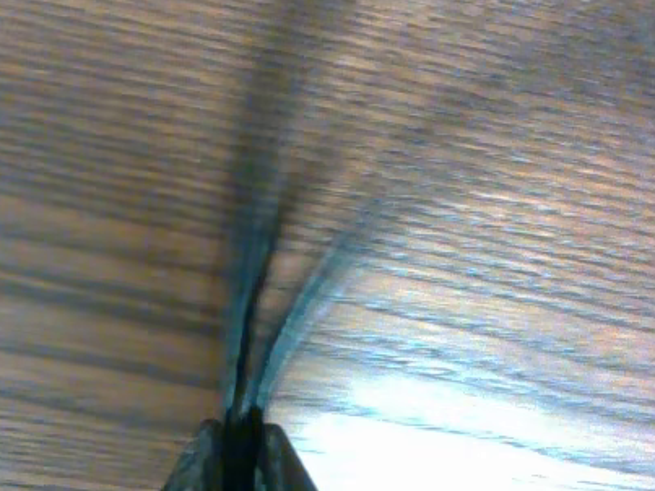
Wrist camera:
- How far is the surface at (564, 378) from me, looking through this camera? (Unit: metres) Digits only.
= 0.113
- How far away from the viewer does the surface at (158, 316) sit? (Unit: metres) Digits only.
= 0.094
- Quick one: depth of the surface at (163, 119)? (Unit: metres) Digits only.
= 0.094
